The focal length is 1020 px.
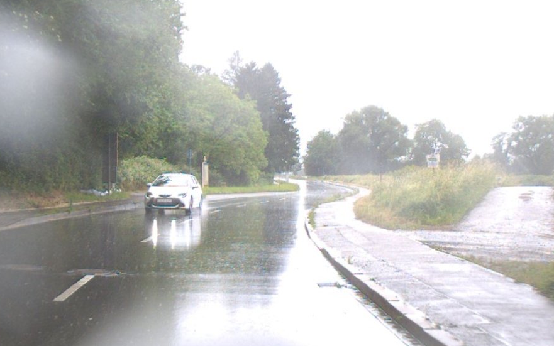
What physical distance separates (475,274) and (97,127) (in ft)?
105

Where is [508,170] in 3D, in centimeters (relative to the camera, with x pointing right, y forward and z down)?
(956, 4284, -10)

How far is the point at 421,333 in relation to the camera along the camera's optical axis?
9.83 meters

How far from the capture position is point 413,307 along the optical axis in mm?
11062

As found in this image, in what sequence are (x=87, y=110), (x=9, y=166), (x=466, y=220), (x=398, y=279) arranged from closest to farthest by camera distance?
(x=398, y=279) < (x=466, y=220) < (x=9, y=166) < (x=87, y=110)

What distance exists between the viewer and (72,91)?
39301 millimetres

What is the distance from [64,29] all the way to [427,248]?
17.9 m

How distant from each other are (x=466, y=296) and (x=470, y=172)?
20867mm

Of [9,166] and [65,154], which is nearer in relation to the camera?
[9,166]

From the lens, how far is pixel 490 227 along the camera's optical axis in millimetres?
25586

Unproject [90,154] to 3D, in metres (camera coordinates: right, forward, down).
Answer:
(-8.50, 45.91, -0.78)

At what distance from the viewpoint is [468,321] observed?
9.97m

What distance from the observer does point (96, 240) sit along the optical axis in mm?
48502

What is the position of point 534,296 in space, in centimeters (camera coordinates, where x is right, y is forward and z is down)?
(292, 1180, 134)

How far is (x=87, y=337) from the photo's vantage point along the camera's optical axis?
9131mm

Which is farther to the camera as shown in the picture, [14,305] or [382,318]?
[14,305]

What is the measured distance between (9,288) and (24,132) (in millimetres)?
5132

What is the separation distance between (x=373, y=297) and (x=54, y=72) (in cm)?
2256

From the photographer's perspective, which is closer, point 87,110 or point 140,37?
point 140,37

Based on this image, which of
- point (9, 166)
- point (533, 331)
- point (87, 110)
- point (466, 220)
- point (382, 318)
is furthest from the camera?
point (87, 110)

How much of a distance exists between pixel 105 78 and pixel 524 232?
19934 mm

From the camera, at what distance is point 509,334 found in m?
9.26

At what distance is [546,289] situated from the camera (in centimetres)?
1210
